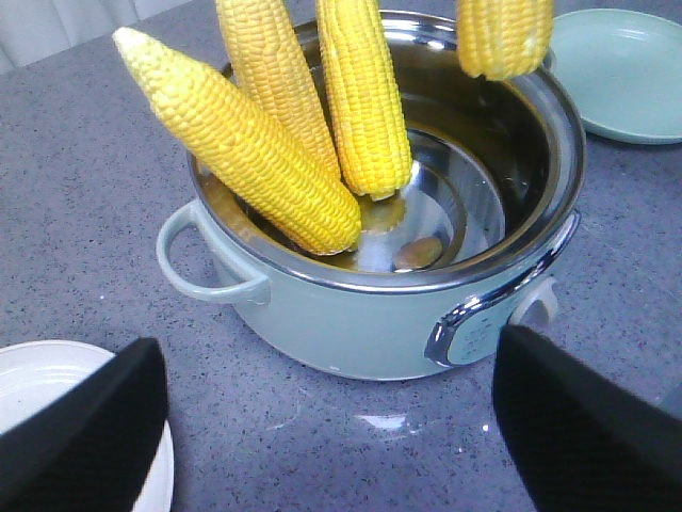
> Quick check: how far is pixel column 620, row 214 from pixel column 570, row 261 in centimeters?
7.0
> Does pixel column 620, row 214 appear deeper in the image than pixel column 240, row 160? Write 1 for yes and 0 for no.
1
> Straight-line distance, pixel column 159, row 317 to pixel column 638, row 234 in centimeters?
39.0
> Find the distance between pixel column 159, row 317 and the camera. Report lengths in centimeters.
40.5
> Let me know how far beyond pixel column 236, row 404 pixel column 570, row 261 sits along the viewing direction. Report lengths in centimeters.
5.7
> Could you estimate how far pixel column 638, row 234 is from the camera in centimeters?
43.6
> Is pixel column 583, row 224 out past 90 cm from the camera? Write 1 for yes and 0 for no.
0
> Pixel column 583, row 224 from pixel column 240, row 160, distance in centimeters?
30.5
